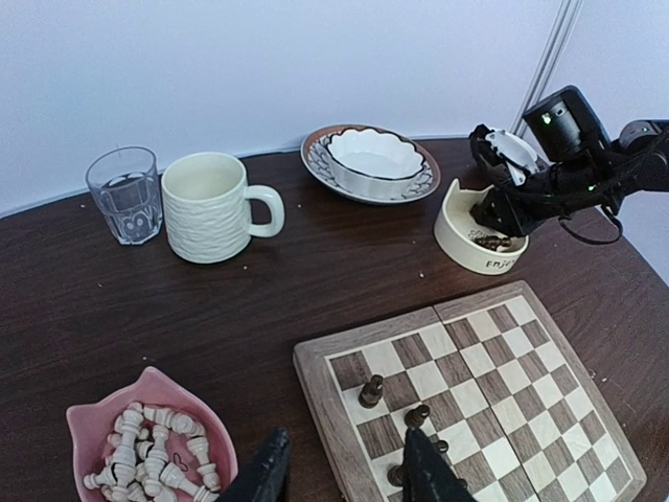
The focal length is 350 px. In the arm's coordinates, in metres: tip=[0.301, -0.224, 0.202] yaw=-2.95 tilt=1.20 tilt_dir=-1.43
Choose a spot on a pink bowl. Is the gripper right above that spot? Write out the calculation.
Pink bowl: pixel (89, 420)
Going straight down, the gripper lands at: (309, 501)
Error right in the picture ≈ -0.170 m
Error up in the picture ≈ 0.023 m
Picture right, in the arm's axes = (cos(yaw), sin(yaw)) = (cos(-2.95), sin(-2.95)) = (-0.982, -0.190)
Picture up, in the arm's axes = (-sin(yaw), cos(yaw)) = (0.190, -0.982)
Move = error right × picture right + error up × picture up = -0.170 × (-0.982, -0.190) + 0.023 × (0.190, -0.982) = (0.171, 0.010) m
Goal = tip + move = (0.301, -0.224) + (0.171, 0.010) = (0.472, -0.214) m
Distance to move = √(0.171² + 0.010²) = 0.171 m
Lined up (within 0.02 m)? 0.171 ≥ 0.02, so no
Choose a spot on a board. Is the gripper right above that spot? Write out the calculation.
Board: pixel (524, 418)
Going straight down, the gripper lands at: (309, 501)
Error right in the picture ≈ 0.188 m
Error up in the picture ≈ 0.062 m
Picture right, in the arm's axes = (cos(yaw), sin(yaw)) = (cos(-2.95), sin(-2.95)) = (-0.982, -0.190)
Picture up, in the arm's axes = (-sin(yaw), cos(yaw)) = (0.190, -0.982)
Move = error right × picture right + error up × picture up = 0.188 × (-0.982, -0.190) + 0.062 × (0.190, -0.982) = (-0.173, -0.097) m
Goal = tip + move = (0.301, -0.224) + (-0.173, -0.097) = (0.128, -0.321) m
Distance to move = √((-0.173)² + (-0.097)²) = 0.198 m
Lined up (within 0.02 m)? 0.198 ≥ 0.02, so no
